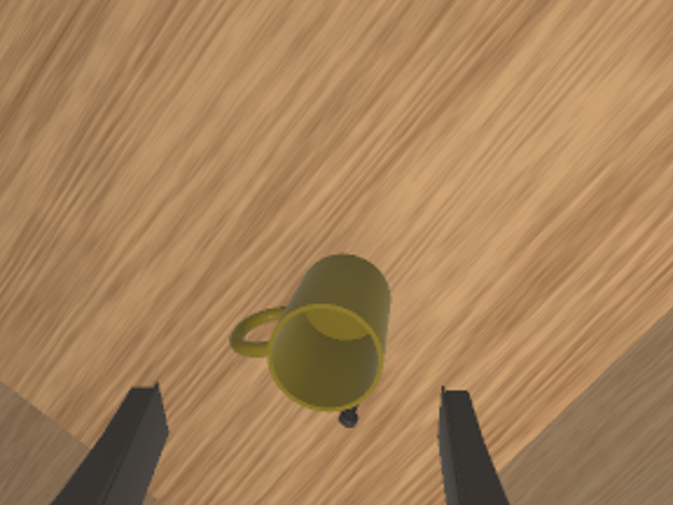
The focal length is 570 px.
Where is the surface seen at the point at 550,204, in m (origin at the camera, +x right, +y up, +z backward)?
(0.154, 0.035, -0.404)

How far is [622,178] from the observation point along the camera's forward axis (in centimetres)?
39.2

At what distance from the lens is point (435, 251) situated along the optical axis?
427 mm

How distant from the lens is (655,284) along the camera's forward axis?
411 mm

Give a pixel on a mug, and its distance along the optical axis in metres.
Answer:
(325,340), 0.449 metres

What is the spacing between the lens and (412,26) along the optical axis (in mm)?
380

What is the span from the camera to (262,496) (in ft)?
1.688

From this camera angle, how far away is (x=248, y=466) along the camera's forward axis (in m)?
0.507

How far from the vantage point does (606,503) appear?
1202 mm

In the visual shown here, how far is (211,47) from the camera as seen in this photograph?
0.404 meters

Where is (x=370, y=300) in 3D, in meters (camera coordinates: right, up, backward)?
(0.023, -0.030, -0.377)
